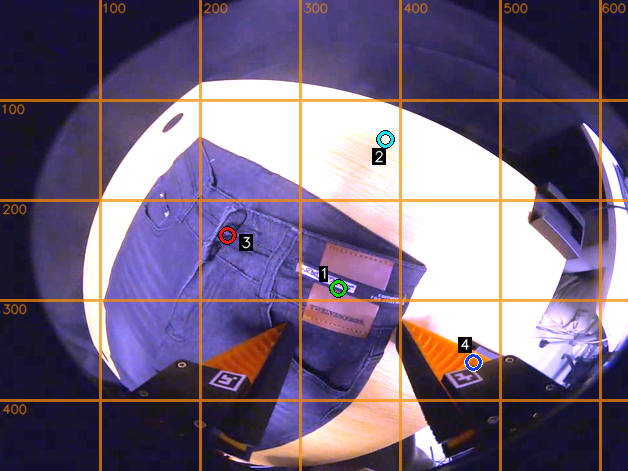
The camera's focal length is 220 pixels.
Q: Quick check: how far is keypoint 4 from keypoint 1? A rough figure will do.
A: 10 cm.
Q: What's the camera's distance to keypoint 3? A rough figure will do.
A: 17 cm.
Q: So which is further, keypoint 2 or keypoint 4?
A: Keypoint 2.
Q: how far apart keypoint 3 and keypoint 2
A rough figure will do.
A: 18 cm.
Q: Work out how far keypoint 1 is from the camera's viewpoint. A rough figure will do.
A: 14 cm.
